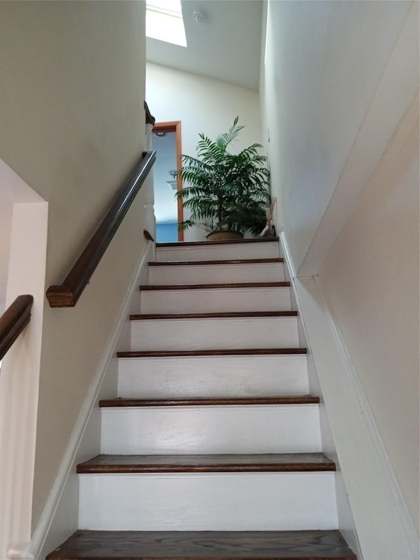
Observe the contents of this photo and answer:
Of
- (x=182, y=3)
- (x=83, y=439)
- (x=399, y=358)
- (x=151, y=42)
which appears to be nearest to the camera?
(x=399, y=358)

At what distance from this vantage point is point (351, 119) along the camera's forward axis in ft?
3.07

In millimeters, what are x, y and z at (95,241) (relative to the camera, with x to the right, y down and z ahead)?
(-416, -138, 1391)

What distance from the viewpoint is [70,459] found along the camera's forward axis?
4.11 ft

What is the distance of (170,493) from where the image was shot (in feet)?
4.17

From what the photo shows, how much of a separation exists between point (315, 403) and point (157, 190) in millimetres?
5650

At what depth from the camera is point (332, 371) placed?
1444mm

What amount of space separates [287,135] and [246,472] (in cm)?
172

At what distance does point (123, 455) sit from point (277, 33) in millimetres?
2468

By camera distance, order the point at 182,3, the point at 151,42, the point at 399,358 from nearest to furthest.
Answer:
1. the point at 399,358
2. the point at 182,3
3. the point at 151,42

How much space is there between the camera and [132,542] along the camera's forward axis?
115 cm

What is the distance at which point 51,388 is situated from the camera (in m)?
1.17

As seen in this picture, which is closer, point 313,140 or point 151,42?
point 313,140

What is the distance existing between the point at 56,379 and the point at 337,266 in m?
1.13

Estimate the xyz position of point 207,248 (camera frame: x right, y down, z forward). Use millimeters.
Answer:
(-17, -228, 2775)

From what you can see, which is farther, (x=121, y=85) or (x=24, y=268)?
(x=121, y=85)

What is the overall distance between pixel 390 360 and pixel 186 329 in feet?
3.66

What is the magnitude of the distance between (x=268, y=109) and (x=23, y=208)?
2.73 metres

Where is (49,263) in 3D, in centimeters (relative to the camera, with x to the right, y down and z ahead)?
(-49, -5, 118)

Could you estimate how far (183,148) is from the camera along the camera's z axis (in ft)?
14.4

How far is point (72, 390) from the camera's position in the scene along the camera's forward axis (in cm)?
132

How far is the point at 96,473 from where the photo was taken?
51.1 inches

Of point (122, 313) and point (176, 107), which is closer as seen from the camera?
point (122, 313)
